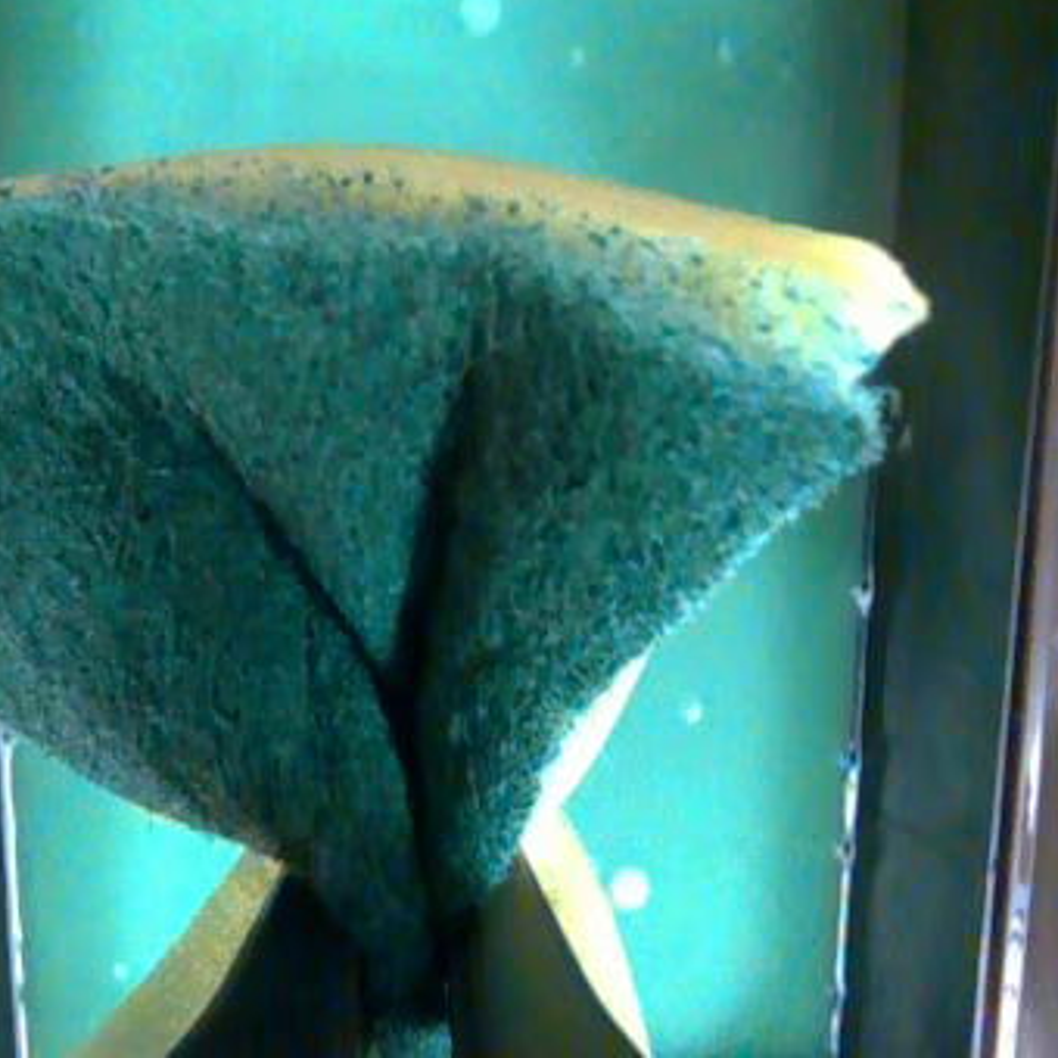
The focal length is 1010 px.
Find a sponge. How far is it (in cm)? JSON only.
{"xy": [312, 434], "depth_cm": 6.7}
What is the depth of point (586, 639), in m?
0.07
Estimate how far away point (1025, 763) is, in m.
0.17
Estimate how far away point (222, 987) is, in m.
0.06
